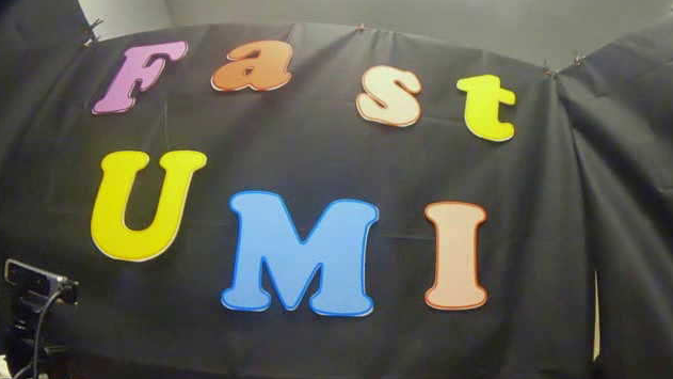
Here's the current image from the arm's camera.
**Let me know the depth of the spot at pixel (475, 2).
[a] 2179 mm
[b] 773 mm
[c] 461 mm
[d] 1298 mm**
[d] 1298 mm

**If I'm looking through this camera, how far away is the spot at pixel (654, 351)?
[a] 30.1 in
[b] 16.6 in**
[b] 16.6 in

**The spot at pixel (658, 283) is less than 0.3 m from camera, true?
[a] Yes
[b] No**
[b] No

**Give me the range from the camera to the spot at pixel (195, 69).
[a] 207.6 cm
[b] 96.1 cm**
[b] 96.1 cm

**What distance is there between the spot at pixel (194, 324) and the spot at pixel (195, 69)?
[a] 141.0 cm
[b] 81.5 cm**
[b] 81.5 cm

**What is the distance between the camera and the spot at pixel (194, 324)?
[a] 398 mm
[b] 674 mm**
[b] 674 mm

